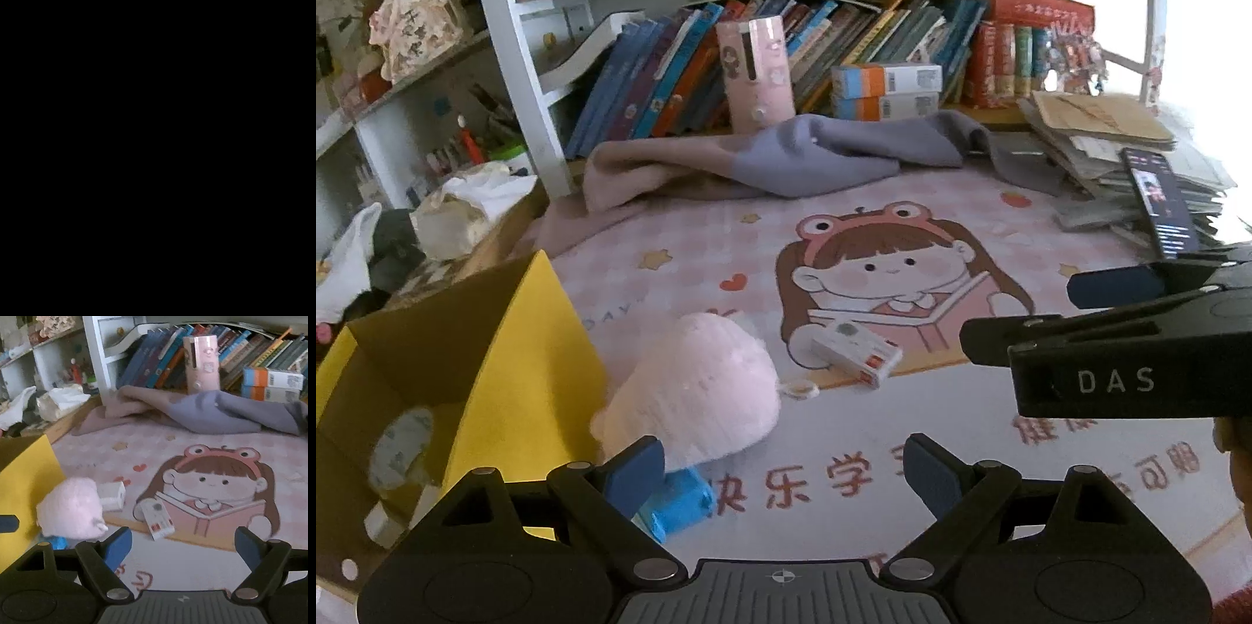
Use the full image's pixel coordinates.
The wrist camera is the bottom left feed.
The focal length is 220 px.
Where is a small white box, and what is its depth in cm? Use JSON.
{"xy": [158, 519], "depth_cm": 27.4}
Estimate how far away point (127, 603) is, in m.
0.05
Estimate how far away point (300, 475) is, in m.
0.33
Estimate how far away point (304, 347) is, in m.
0.41
